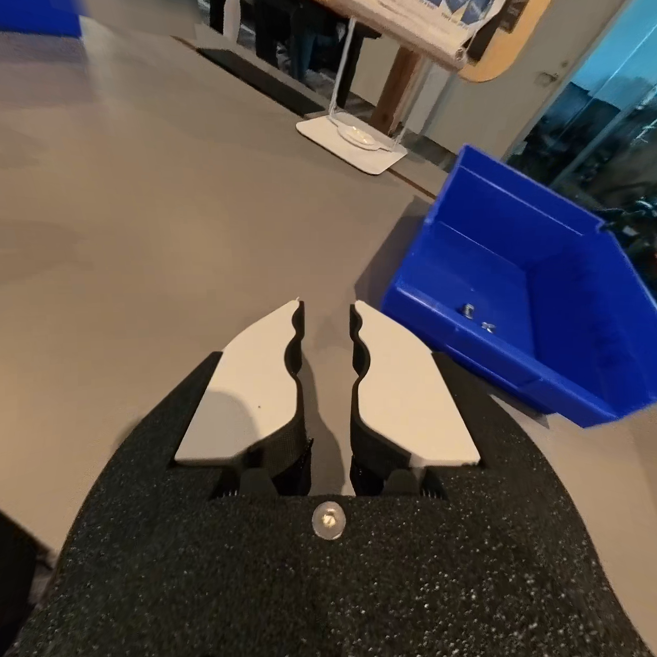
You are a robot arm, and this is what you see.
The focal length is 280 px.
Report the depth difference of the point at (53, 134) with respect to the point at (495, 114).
About -105.1 inches
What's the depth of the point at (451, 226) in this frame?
About 17.5 inches
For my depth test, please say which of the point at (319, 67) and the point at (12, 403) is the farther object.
The point at (319, 67)
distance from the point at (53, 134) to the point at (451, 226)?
About 19.4 inches
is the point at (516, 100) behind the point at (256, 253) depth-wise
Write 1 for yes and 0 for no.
1
